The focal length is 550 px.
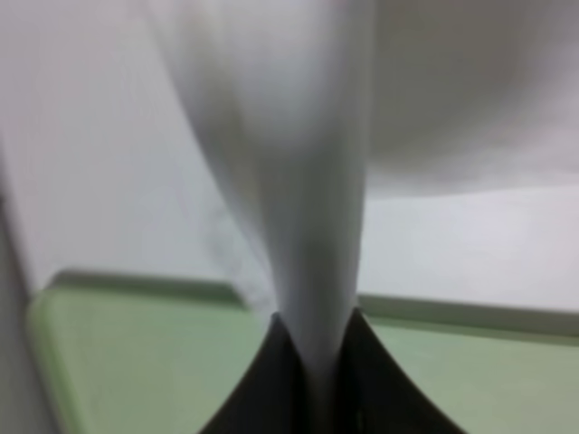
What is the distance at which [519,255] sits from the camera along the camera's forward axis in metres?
0.19

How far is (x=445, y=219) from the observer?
198mm

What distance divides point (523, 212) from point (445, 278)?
3.8cm

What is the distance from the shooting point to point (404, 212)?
0.676ft

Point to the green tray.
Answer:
[137,363]

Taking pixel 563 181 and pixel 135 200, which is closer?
pixel 563 181

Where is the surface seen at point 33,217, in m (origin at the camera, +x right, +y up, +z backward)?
(-0.150, 0.002, -0.318)

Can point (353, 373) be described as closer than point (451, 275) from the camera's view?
Yes

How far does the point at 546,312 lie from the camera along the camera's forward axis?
7.40 inches

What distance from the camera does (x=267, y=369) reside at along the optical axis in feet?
0.31

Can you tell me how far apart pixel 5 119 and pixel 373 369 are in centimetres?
28.5

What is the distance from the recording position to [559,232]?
179 mm

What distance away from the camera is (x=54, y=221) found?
0.31m

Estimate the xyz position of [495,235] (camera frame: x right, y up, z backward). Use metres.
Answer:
(0.069, -0.005, -0.190)

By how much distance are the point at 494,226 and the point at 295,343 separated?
4.38 inches

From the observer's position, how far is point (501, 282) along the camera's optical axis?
0.19 meters

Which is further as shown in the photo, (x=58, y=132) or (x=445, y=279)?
(x=58, y=132)
